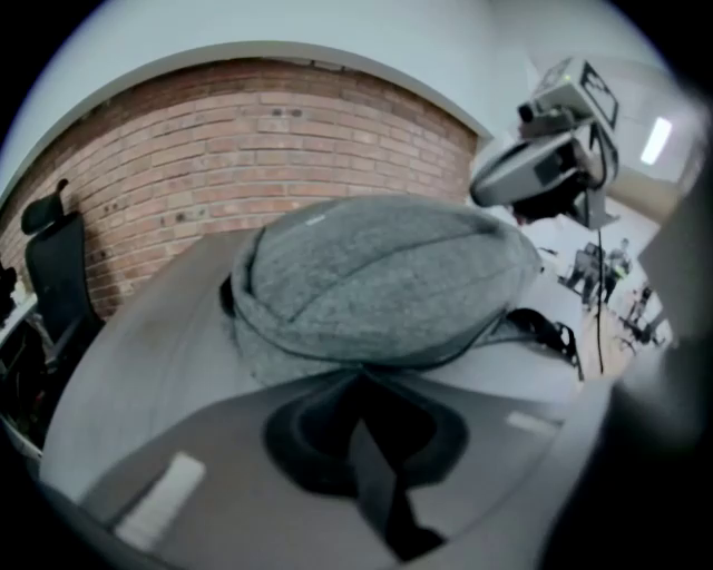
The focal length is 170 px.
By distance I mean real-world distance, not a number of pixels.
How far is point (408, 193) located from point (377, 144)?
0.916ft

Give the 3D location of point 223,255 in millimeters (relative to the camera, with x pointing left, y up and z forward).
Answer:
(317, 72, 332)

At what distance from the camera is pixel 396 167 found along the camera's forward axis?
2.189 ft

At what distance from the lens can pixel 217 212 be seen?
48.6 centimetres

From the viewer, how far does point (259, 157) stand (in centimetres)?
45.9

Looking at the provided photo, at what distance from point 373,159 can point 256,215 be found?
0.532 m

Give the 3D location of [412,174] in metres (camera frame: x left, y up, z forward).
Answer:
(-0.272, 0.549, 0.712)

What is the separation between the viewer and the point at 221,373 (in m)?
0.113

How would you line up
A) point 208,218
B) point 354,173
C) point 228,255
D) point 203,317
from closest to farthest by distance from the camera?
point 203,317 → point 228,255 → point 208,218 → point 354,173

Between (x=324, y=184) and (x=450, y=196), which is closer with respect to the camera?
(x=324, y=184)

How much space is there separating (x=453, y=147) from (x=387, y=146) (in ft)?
1.508

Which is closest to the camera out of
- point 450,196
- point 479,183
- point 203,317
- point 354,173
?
point 479,183

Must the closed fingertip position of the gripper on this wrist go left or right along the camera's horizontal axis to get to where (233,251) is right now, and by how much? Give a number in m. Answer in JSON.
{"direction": "left", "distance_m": 0.318}

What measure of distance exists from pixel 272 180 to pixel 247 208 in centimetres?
13.8

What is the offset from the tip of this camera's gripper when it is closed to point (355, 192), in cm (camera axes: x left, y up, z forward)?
(1.4, 45.6, 55.3)

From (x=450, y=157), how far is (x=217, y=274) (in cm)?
115.4

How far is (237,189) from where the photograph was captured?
0.483 meters

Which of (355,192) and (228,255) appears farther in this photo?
(355,192)

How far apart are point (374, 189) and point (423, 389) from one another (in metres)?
0.784

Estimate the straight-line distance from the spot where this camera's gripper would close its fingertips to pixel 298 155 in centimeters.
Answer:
70.6

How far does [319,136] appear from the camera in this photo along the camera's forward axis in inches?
19.61

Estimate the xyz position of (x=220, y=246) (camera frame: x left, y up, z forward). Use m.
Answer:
(0.382, 0.109, 0.384)

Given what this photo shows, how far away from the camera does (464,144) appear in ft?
2.338

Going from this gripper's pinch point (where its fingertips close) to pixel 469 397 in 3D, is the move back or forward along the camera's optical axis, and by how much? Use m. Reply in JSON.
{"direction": "back", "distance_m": 0.055}

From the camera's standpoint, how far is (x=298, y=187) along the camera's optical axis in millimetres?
569

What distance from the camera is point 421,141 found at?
638mm
